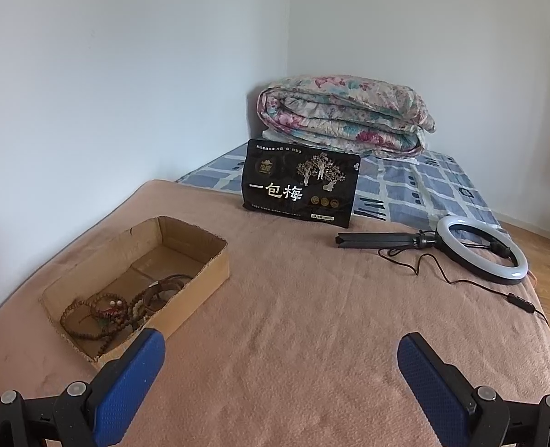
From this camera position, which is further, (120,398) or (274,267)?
(274,267)

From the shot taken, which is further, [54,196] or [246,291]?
[54,196]

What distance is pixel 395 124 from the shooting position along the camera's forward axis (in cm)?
102.0

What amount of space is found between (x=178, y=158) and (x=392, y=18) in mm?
1351

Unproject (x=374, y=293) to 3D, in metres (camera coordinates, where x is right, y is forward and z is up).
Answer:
(0.156, 0.409, -0.106)

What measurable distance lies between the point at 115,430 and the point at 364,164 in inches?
42.45

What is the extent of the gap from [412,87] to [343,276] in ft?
4.46

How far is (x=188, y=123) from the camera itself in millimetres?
826

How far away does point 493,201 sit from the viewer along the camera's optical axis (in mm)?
1372

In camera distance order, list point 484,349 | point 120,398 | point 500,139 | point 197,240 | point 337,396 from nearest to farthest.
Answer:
1. point 120,398
2. point 337,396
3. point 484,349
4. point 197,240
5. point 500,139

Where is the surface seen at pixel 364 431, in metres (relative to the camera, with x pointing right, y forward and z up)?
(0.094, 0.222, -0.213)

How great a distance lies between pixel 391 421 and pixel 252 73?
1279mm

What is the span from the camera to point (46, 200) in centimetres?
42.8

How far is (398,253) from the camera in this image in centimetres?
48.9

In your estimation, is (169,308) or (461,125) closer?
(169,308)

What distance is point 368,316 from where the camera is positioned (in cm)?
36.7

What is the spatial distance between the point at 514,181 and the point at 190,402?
1.92m

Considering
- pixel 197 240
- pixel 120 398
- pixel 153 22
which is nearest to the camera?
pixel 120 398

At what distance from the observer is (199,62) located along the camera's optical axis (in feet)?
2.57

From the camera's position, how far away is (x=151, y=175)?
727 mm

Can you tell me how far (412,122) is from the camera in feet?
3.21

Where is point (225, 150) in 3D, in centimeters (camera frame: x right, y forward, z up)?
(-19.8, 109.1, 29.3)

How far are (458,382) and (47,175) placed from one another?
2.100 ft
